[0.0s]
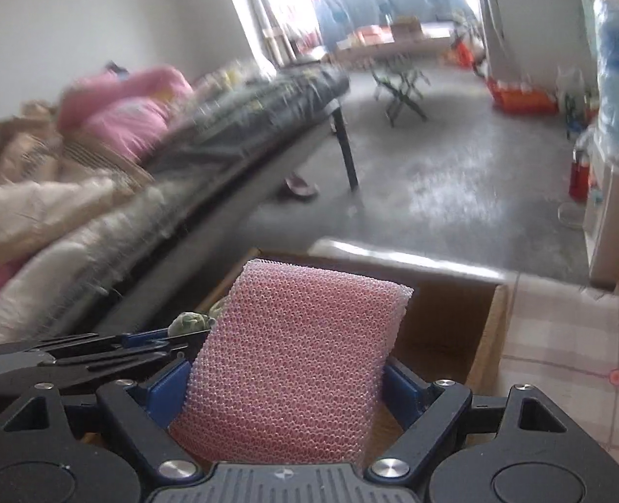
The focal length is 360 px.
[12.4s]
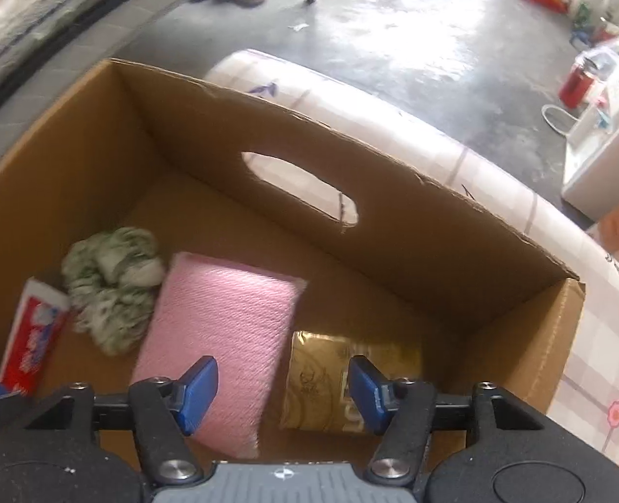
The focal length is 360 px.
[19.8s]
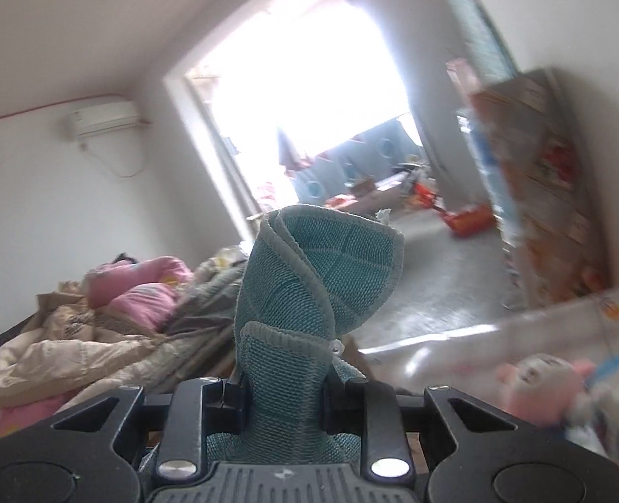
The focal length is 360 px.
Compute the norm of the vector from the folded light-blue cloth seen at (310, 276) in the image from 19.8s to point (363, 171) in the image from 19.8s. ~4.08 meters
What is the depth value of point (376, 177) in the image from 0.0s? ~1.58 meters
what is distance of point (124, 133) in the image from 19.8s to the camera ~3.30 meters
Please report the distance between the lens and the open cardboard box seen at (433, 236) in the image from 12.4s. ~0.16 meters
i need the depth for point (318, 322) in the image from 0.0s ~0.12 meters
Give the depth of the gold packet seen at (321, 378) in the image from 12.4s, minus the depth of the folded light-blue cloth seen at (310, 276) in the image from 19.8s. 0.07 meters
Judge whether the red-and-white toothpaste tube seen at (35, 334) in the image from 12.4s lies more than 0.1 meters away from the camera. yes
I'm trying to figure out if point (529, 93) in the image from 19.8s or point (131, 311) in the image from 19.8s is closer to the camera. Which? point (529, 93) in the image from 19.8s
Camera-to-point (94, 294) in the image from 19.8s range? ~1.35 meters
